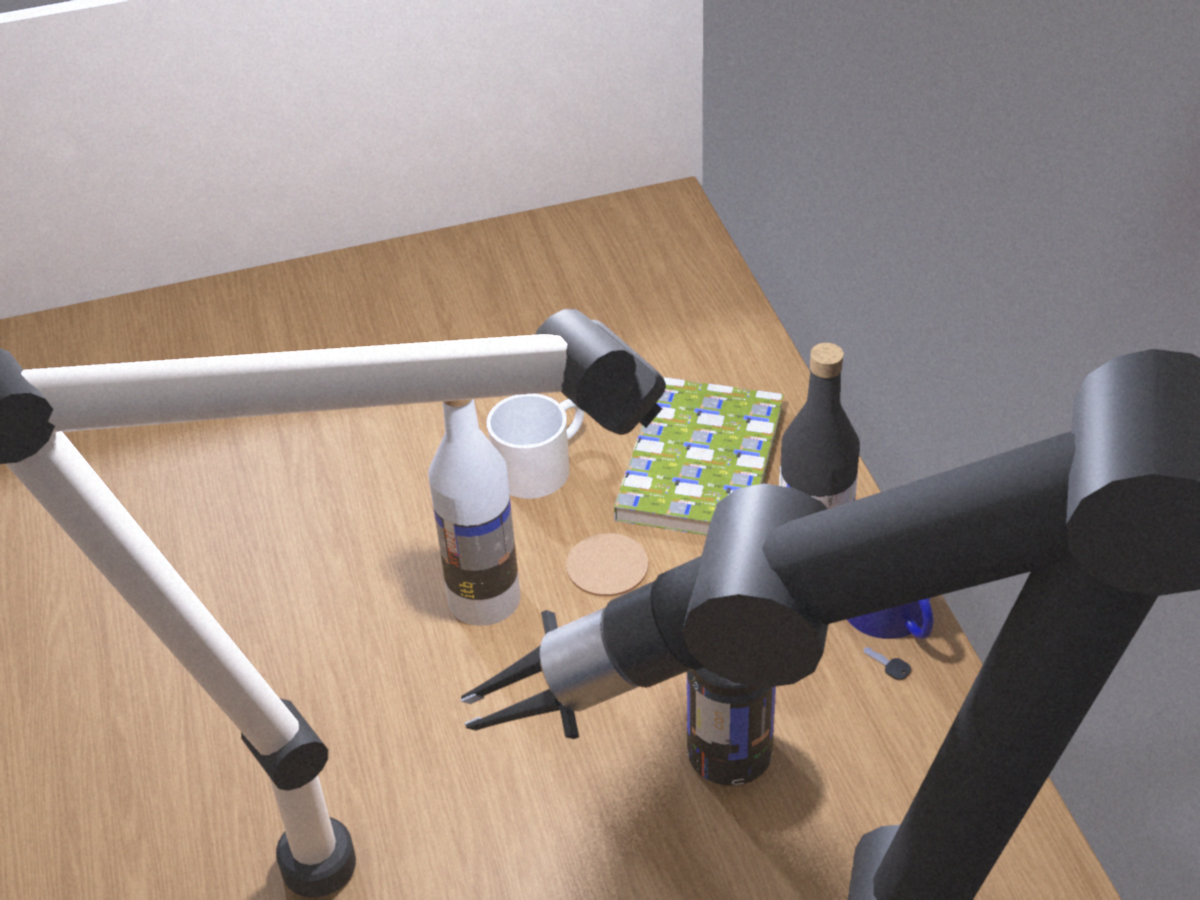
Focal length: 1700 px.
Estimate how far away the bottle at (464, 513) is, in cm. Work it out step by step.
Actual size ≈ 7.3 cm
Edges: (435, 517), (510, 507)
Size in pixels = √((510 - 435)² + (517 - 507)²) = 76 px
Distance from the camera = focal length × actual size / size in pixels = 1700 × 7.3 / 76 = 163.3 cm
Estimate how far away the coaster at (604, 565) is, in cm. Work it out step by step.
Actual size ≈ 8.4 cm
Edges: (567, 565), (647, 565)
Size in pixels = 647 - 567 = 80 px
Distance from the camera = focal length × actual size / size in pixels = 1700 × 8.4 / 80 = 178.5 cm
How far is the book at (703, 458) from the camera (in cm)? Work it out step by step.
Actual size ≈ 14.9 cm
Edges: (637, 441), (765, 474)
Size in pixels = √((765 - 637)² + (474 - 441)²) = 132 px
Distance from the camera = focal length × actual size / size in pixels = 1700 × 14.9 / 132 = 191.9 cm
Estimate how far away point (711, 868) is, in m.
1.53
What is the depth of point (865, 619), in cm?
170.0
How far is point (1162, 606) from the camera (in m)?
2.57
